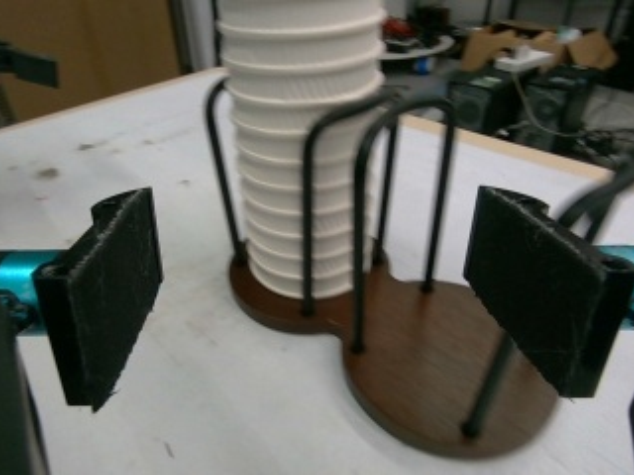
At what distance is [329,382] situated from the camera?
226mm

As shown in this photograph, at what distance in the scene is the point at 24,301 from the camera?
73 mm

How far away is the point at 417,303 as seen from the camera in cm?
25.6

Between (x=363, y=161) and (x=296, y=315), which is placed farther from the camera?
(x=296, y=315)

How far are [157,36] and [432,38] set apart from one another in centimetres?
196.5

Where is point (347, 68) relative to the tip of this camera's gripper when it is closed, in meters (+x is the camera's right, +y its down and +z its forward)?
(0.014, -0.079, 0.073)

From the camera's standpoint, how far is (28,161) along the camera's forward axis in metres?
0.449

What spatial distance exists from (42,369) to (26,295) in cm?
19.8

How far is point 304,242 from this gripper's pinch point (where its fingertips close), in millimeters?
106

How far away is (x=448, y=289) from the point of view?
26.5cm

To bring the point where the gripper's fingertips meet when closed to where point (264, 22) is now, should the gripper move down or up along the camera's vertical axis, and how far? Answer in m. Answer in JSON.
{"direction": "up", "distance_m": 0.094}

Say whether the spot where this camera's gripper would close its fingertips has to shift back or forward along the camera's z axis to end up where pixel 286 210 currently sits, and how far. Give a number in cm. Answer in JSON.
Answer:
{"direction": "forward", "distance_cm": 11.1}

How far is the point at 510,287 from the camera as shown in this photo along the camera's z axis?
0.098 meters

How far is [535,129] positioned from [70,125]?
155.1cm

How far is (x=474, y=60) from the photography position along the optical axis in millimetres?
2501

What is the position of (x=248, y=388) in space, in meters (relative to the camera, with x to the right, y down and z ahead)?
(-0.036, 0.079, 0.223)

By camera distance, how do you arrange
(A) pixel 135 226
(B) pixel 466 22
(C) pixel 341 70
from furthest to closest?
(B) pixel 466 22
(C) pixel 341 70
(A) pixel 135 226

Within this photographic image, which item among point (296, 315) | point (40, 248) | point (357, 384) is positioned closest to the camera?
point (357, 384)

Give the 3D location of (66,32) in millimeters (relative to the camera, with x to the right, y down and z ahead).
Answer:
(-969, -795, 1574)

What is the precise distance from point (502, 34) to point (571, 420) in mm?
2693

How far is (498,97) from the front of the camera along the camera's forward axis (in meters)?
1.540

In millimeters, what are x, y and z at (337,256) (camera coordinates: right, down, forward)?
(11, 11, 243)

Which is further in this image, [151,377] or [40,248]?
[40,248]

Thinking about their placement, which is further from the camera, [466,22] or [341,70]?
[466,22]

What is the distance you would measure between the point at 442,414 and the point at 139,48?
6.545 ft

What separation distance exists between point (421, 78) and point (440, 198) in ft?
9.057

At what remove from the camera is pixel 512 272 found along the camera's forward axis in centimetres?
9.8
